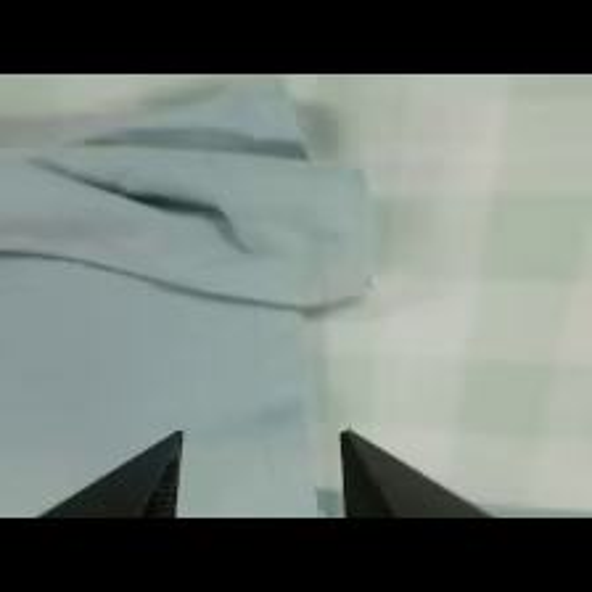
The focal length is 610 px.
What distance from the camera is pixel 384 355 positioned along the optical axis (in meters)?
0.300

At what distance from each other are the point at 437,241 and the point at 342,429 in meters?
0.107

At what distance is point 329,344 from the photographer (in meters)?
0.303

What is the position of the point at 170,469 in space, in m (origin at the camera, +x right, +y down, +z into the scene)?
(-0.025, 0.040, 0.172)

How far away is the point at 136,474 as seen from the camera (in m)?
0.156

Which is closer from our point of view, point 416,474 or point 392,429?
point 416,474

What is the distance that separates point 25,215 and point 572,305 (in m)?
0.264

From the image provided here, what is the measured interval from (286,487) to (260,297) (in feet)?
0.357

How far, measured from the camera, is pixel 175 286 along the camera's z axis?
0.306 metres

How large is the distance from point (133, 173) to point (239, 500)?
0.185m

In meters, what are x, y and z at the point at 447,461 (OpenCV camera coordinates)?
(0.099, 0.068, 0.313)

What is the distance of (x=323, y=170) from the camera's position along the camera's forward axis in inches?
10.93

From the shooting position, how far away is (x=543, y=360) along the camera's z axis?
28.8 cm

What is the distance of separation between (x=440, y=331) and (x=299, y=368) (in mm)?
71

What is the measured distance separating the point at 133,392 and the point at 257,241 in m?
0.109

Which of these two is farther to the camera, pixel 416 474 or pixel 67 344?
pixel 67 344

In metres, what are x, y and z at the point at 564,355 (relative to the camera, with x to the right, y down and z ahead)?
(0.144, 0.012, 0.285)

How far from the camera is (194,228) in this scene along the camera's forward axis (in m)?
0.295

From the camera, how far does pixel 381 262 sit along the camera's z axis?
286 millimetres

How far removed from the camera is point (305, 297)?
297 mm

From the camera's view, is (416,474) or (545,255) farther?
(545,255)
